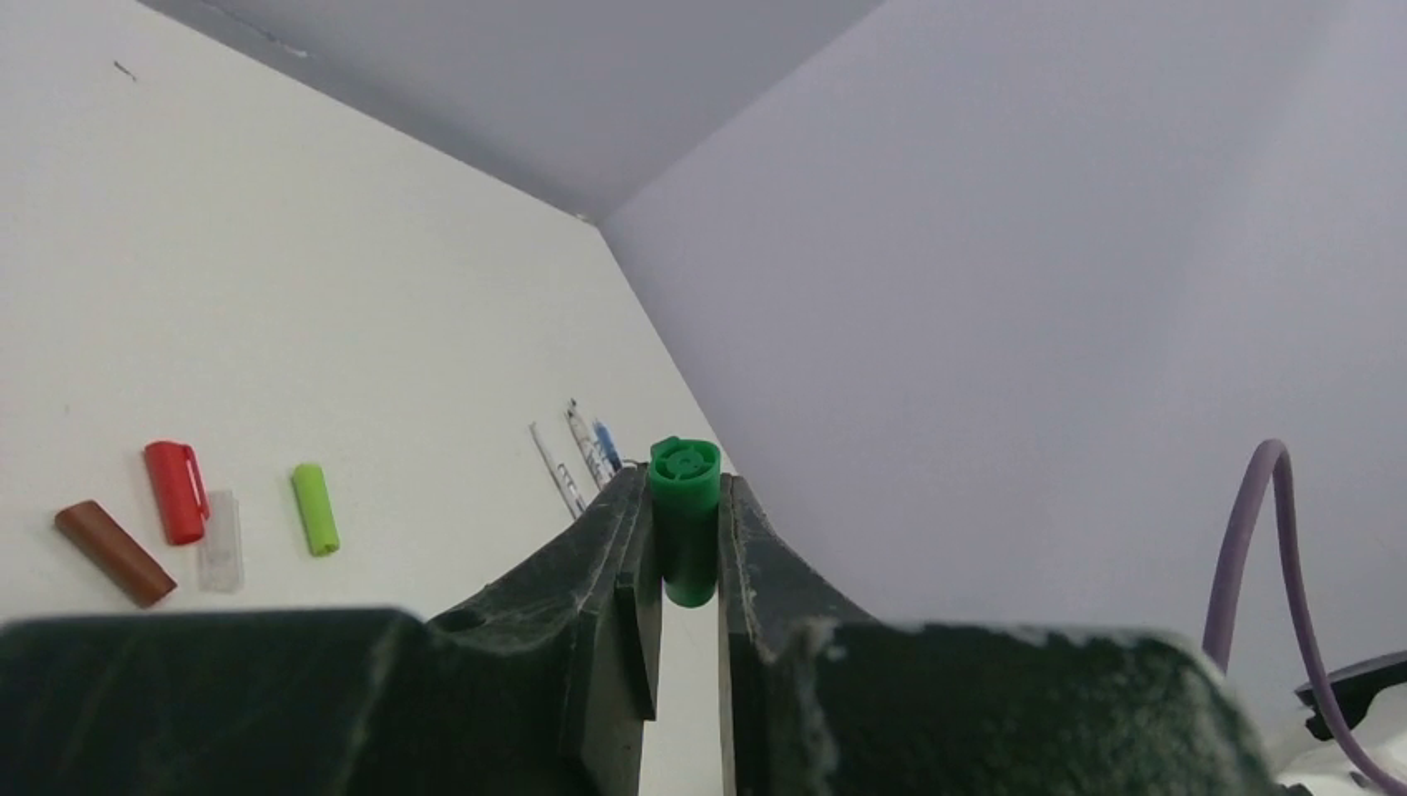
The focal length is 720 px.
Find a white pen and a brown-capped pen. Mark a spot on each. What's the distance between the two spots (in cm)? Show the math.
White pen: pixel (569, 488), depth ~ 51.4 cm
Brown-capped pen: pixel (85, 523), depth ~ 23.8 cm
Gap in the image plane ~ 10.9 cm
Depth gap = 51.4 - 23.8 = 27.6 cm
Total distance = sqrt(gap in the image plane**2 + depth gap**2) = sqrt(10.9**2 + 27.6**2) = 29.7 cm
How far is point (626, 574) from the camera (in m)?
0.093
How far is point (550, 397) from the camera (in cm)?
57.2
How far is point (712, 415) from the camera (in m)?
0.894
